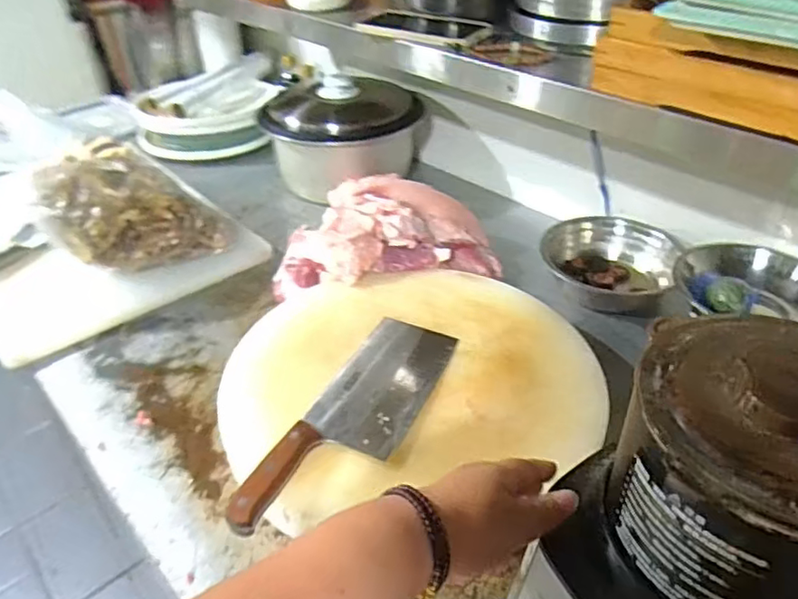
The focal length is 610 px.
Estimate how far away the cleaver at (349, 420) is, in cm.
62.7
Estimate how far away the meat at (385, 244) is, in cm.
90.3
